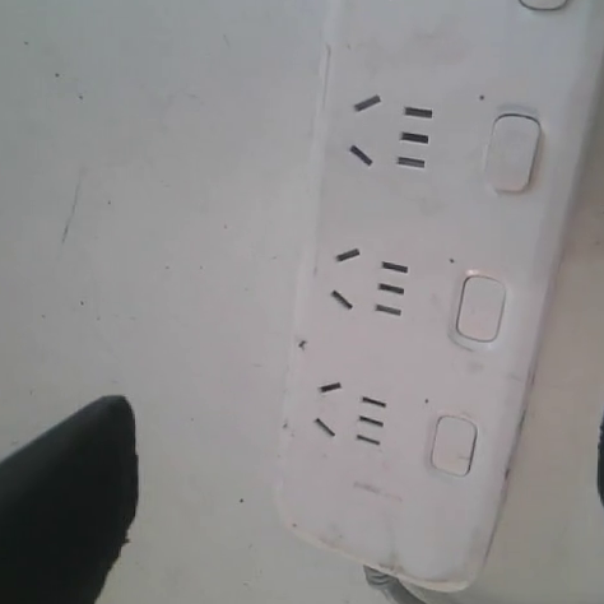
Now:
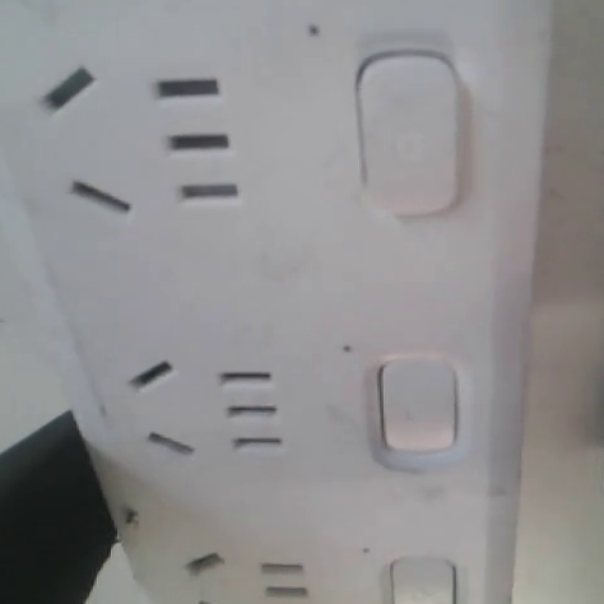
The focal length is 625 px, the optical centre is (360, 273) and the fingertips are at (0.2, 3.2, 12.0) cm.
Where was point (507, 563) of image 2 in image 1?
[509, 433]
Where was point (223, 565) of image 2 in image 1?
[340, 389]
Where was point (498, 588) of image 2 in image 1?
[500, 451]
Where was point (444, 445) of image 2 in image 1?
[489, 337]
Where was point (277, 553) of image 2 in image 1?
[374, 391]
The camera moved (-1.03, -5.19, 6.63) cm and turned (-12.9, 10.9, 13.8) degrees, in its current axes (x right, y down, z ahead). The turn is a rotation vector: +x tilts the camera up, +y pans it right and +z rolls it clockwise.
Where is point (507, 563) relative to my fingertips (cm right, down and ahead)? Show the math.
In image 1: (509, 433)
Lens distortion: small
Corrected for the turn = (509, 433) rotated by (12.9, -10.9, -13.8) degrees = (401, 264)
Shift in y = 264 - 563 = -299 px
Pixels from centre = 264 - 273 = -9 px
Depth = (focal length · move down - pixels from centre · move ahead) / shift = (625 · (-5.19) - (-9) · 6.63) / (-299) = (-3243.75 - (-59.67)) / (-299) = -3184.08 / (-299) = 10.6 cm
Right of the camera = (x - centre x) · depth / focal length = (507 - 360) · 10.6 / 625 = 2.5 cm
Down from the camera = (y - centre y) · depth / focal length = (563 - 273) · 10.6 / 625 = 4.9 cm
Offset = (right, down, depth) - fingertips = (2.5, 4.9, 10.6) - (0.2, 3.2, 12.0) = (2.3, 1.7, -1.4) cm
Would closing now pinch that exact spot? maybe
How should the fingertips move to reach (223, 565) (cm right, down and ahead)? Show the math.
In image 1: (340, 389)
Lens distortion: small
Corrected for the turn = (340, 389) rotated by (12.9, -10.9, -13.8) degrees = (233, 265)
Shift in y = 265 - 565 = -300 px
Pixels from centre = 265 - 273 = -8 px
Depth = (focal length · move down - pixels from centre · move ahead) / shift = (625 · (-5.19) - (-8) · 6.63) / (-300) = (-3243.75 - (-53.04)) / (-300) = -3190.71 / (-300) = 10.6 cm
Right of the camera = (x - centre x) · depth / focal length = (223 - 360) · 10.6 / 625 = -2.3 cm
Down from the camera = (y - centre y) · depth / focal length = (565 - 273) · 10.6 / 625 = 5.0 cm
Offset = (right, down, depth) - fingertips = (-2.3, 5.0, 10.6) - (0.2, 3.2, 12.0) = (-2.5, 1.8, -1.4) cm
Would closing now pinch that exact spot? maybe
